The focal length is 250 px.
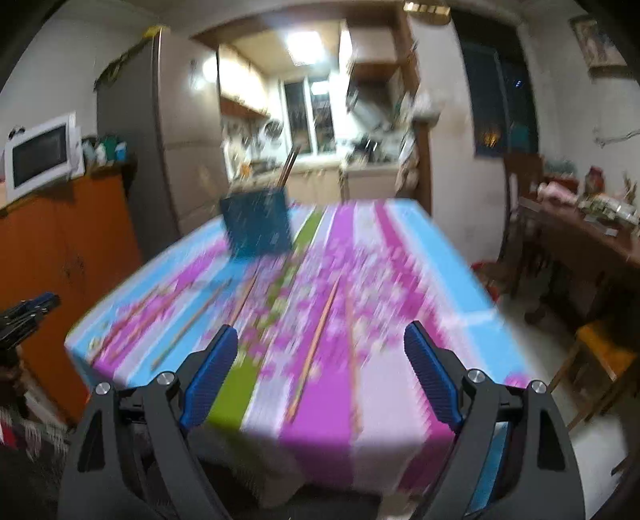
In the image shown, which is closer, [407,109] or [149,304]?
[149,304]

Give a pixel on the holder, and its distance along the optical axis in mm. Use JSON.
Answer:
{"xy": [258, 223], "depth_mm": 471}

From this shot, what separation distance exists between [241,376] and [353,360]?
12.2 cm

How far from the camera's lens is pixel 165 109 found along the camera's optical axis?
799 mm

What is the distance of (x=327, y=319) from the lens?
311mm

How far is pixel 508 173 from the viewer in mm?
1350

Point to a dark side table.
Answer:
[579,232]

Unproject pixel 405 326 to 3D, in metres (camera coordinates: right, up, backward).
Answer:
(0.100, -0.074, -0.277)

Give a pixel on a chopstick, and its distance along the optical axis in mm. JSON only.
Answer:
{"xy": [313, 348], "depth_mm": 267}

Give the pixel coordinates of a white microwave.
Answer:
(38, 156)

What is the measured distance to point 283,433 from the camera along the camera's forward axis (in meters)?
0.173

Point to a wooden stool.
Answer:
[600,355]

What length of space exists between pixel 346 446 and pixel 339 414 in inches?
1.32

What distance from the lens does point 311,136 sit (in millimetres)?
3403

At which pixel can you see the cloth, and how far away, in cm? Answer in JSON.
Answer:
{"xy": [420, 248], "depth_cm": 46.6}

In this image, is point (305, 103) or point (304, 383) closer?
point (304, 383)

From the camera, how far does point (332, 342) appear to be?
27.2cm

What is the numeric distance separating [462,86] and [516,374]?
6.001 ft

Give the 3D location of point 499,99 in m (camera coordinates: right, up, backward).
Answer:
(1.378, 1.283, -1.192)

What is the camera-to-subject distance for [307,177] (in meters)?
3.194

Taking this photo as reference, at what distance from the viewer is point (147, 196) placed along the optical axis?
0.963 metres

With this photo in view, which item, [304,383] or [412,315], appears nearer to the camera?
[304,383]

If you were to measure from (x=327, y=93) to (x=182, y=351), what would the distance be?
154.78 inches
